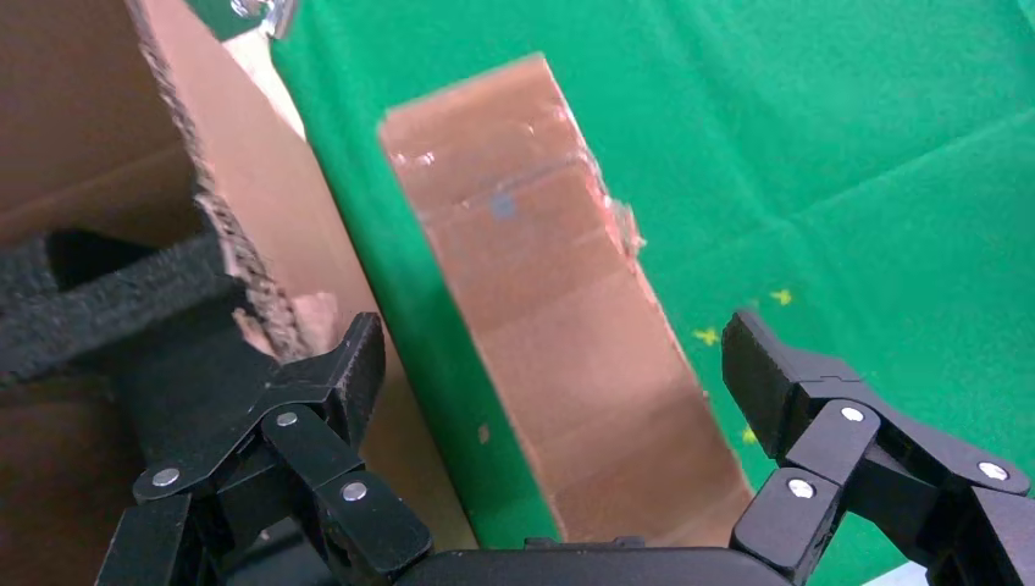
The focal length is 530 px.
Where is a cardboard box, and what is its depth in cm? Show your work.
Pixel: (533, 238)
Edges: (484, 361), (648, 286)
Size in pixels = sqrt((648 - 484)**2 + (361 - 286)**2) = 180 px
Physical size ~ 4.9 cm
Distance from the camera = focal length * physical size / size in pixels = 530 * 4.9 / 180 = 14.4 cm
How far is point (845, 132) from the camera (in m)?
0.39
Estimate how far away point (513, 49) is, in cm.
39.1
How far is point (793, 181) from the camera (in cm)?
38.7
